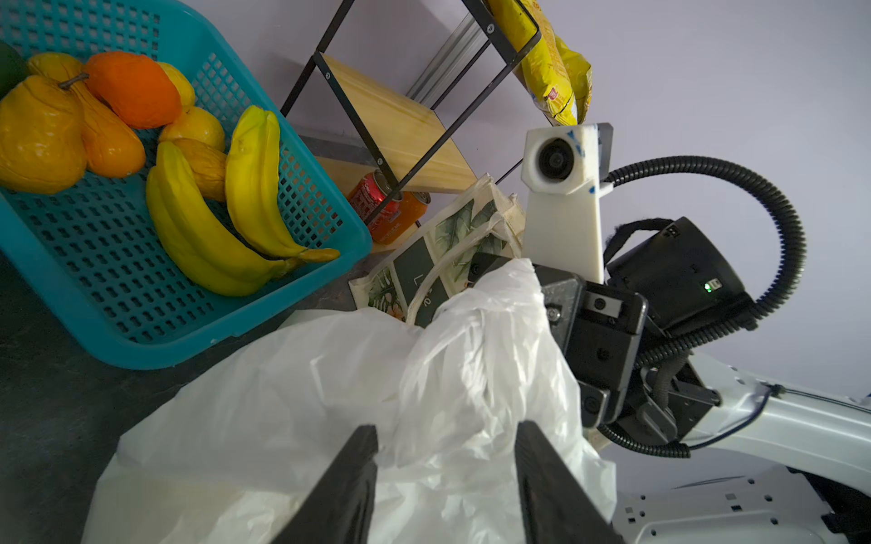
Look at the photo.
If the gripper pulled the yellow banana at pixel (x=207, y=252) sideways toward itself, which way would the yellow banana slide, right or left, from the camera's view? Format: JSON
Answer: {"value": "right"}
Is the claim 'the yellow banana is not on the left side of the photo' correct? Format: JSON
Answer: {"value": "no"}
